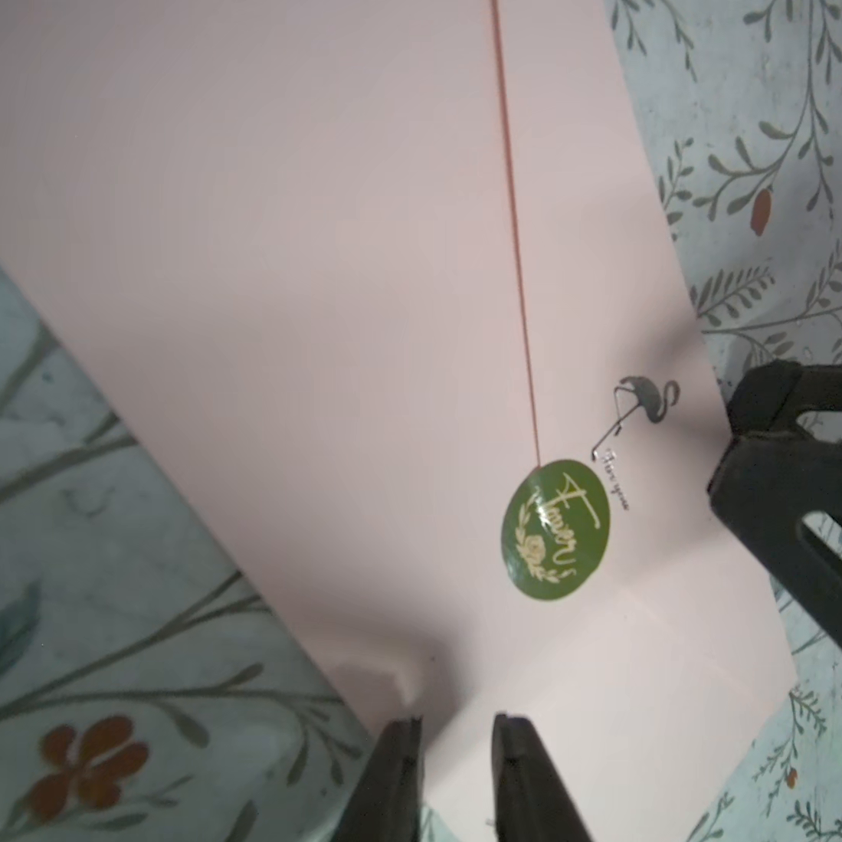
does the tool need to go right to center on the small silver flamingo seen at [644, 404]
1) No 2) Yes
2) Yes
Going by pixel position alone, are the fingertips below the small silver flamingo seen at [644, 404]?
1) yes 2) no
1) yes
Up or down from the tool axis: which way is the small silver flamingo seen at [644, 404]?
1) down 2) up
2) up
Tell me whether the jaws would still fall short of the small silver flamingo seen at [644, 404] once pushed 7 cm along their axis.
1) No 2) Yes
1) No
